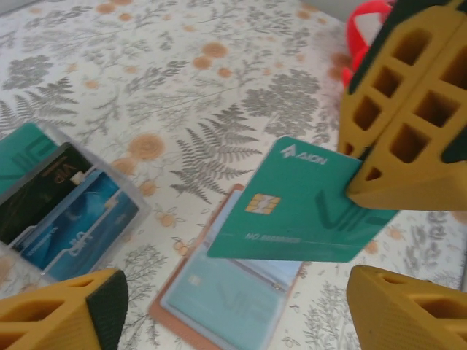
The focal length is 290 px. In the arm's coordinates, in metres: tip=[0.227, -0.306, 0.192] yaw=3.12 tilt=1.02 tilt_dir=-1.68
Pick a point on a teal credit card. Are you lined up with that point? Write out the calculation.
Teal credit card: pixel (306, 208)
Going straight down, the gripper lands at: (208, 328)
Gap right in the picture ≈ 0.026 m
Gap up in the picture ≈ 0.027 m
Picture right, in the arm's axes = (cos(yaw), sin(yaw)) = (cos(3.12), sin(3.12)) = (-1.000, 0.022)
Picture up, in the arm's axes = (-sin(yaw), cos(yaw)) = (-0.022, -1.000)
Move = gap right × picture right + gap up × picture up = 0.026 × (-1.000, 0.022) + 0.027 × (-0.022, -1.000) = (-0.027, -0.026) m
Goal = tip + move = (0.227, -0.306) + (-0.027, -0.026) = (0.200, -0.332) m
Distance to move = √((-0.027)² + (-0.026)²) = 0.037 m
Lined up (within 0.02 m)? 0.037 ≥ 0.02, so no
